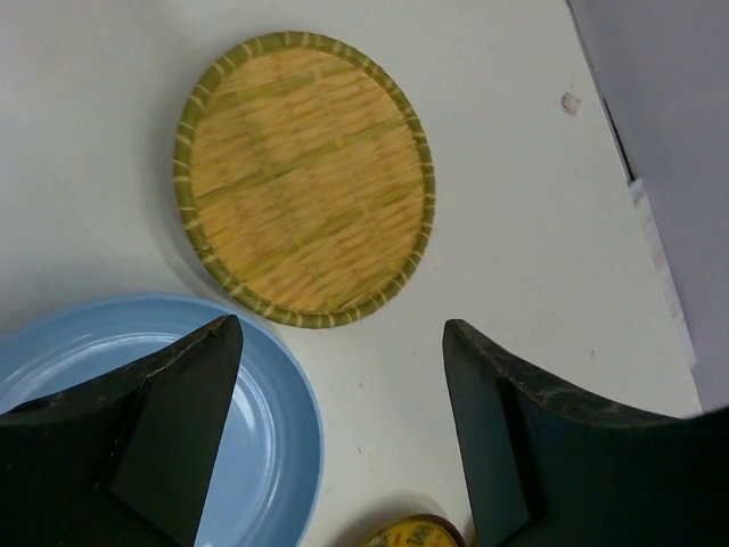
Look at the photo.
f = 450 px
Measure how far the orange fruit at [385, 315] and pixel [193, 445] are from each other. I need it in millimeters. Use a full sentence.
No orange fruit in view, so I can't say.
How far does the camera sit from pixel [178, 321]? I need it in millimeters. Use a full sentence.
In camera coordinates, pixel [178, 321] has a depth of 236 millimeters.
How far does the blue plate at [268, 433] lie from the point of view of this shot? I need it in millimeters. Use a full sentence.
The blue plate at [268, 433] appears at a camera distance of 276 millimeters.
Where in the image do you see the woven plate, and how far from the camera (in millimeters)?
[303, 177], 282 millimeters
